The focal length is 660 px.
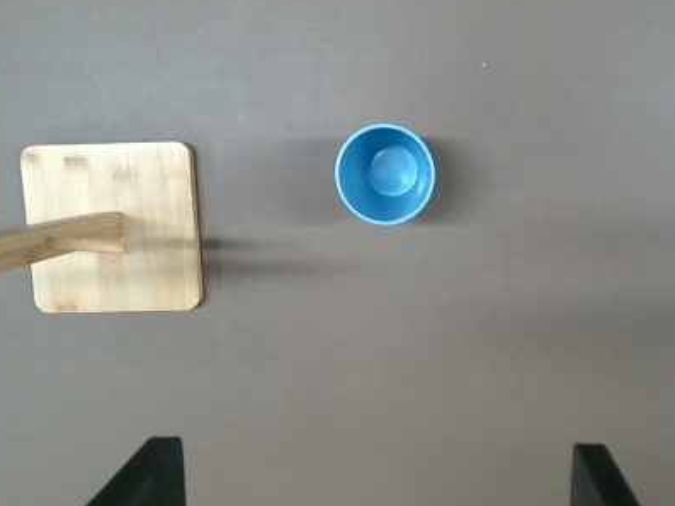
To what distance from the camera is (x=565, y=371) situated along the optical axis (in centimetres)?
62.3

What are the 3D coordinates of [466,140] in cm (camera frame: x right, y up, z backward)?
(12.1, 10.6, -60.4)

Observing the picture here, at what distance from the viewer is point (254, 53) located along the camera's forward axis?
61.8 centimetres

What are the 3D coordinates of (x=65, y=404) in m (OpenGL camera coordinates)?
(-0.267, -0.150, -0.695)

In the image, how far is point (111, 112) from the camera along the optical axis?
64.3 centimetres

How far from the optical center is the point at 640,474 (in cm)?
62.8

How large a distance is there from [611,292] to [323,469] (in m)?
0.332

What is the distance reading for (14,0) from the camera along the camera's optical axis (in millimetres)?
640

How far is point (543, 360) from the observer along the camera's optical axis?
24.59 inches

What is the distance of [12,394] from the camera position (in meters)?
0.700

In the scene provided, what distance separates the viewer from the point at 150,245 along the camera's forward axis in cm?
64.9

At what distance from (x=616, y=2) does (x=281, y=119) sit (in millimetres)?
327

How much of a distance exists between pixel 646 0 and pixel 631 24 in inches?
0.99

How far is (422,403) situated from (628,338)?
210 millimetres

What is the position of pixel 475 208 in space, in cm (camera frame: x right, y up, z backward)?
(13.0, 4.3, -61.2)

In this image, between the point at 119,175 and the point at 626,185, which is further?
the point at 119,175

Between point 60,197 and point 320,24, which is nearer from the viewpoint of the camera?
point 320,24

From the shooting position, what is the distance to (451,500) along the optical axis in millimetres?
658

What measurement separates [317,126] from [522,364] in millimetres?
302
